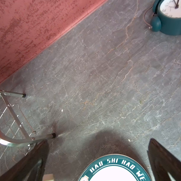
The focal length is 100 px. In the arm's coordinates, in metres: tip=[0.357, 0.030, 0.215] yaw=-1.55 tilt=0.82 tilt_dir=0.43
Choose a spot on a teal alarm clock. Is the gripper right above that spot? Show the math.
Teal alarm clock: pixel (173, 15)
Spot straight below the gripper: (125, 127)
Offset right in the image ~ 0.132 m
Offset up in the image ~ 0.234 m
Image right, in the arm's axes = (cos(yaw), sin(yaw)) = (cos(-1.55), sin(-1.55)) = (0.021, -1.000)
Image up, in the arm's axes = (-sin(yaw), cos(yaw)) = (1.000, 0.021)
Move = offset right * image right + offset up * image up = 0.132 * (0.021, -1.000) + 0.234 * (1.000, 0.021) = (0.237, -0.127) m
New position = tip + move = (0.357, 0.030) + (0.237, -0.127) = (0.594, -0.097) m
Distance to move = sqrt(0.237**2 + (-0.127)**2) = 0.269 m
Lined up (within 0.02 m)? 0.269 >= 0.02, so no
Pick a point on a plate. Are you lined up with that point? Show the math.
Plate: pixel (113, 171)
Spot straight below the gripper: (125, 127)
Offset right in the image ~ -0.031 m
Offset up in the image ~ -0.089 m
Image right, in the arm's axes = (cos(yaw), sin(yaw)) = (cos(-1.55), sin(-1.55)) = (0.021, -1.000)
Image up, in the arm's axes = (-sin(yaw), cos(yaw)) = (1.000, 0.021)
Move = offset right * image right + offset up * image up = -0.031 * (0.021, -1.000) + (-0.089) * (1.000, 0.021) = (-0.090, 0.029) m
New position = tip + move = (0.357, 0.030) + (-0.090, 0.029) = (0.267, 0.059) m
Distance to move = sqrt((-0.090)**2 + 0.029**2) = 0.095 m
Lined up (within 0.02 m)? 0.095 >= 0.02, so no
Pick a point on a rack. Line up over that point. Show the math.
Rack: pixel (1, 137)
Spot straight below the gripper: (125, 127)
Offset right in the image ~ -0.255 m
Offset up in the image ~ -0.016 m
Image right, in the arm's axes = (cos(yaw), sin(yaw)) = (cos(-1.55), sin(-1.55)) = (0.021, -1.000)
Image up, in the arm's axes = (-sin(yaw), cos(yaw)) = (1.000, 0.021)
Move = offset right * image right + offset up * image up = -0.255 * (0.021, -1.000) + (-0.016) * (1.000, 0.021) = (-0.021, 0.255) m
New position = tip + move = (0.357, 0.030) + (-0.021, 0.255) = (0.336, 0.285) m
Distance to move = sqrt((-0.021)**2 + 0.255**2) = 0.256 m
Lined up before moving (within 0.02 m)? 0.256 >= 0.02, so no
